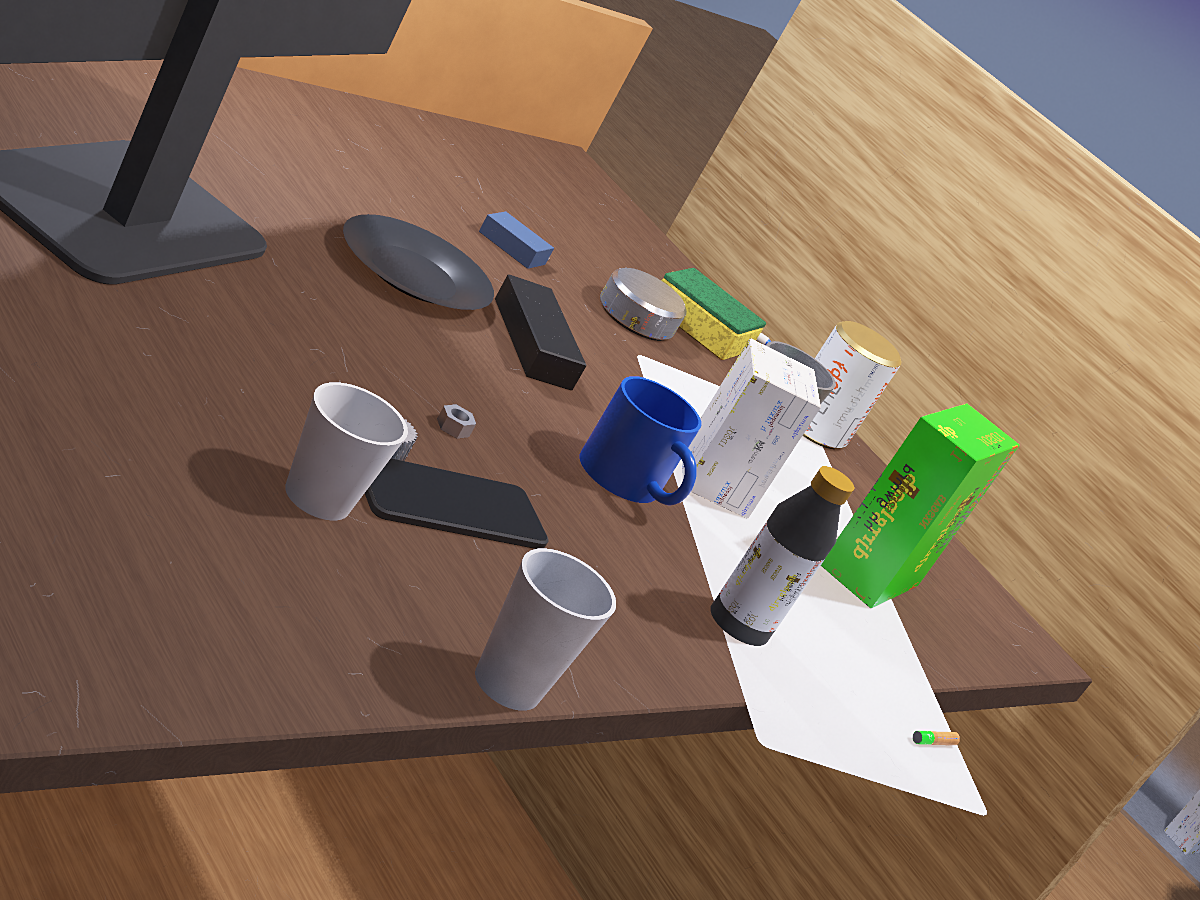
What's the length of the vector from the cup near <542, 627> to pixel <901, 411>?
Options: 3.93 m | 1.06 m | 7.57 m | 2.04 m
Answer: 1.06 m
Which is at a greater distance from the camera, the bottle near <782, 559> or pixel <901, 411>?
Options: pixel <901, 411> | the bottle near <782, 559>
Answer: pixel <901, 411>
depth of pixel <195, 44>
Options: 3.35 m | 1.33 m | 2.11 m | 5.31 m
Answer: 1.33 m
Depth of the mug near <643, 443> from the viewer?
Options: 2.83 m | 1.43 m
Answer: 1.43 m
